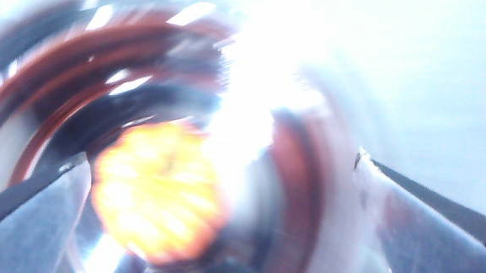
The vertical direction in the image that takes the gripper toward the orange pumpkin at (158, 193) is down.
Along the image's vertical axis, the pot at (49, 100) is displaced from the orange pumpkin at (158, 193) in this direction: up.
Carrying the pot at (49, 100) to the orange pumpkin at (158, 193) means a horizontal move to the right in the frame.
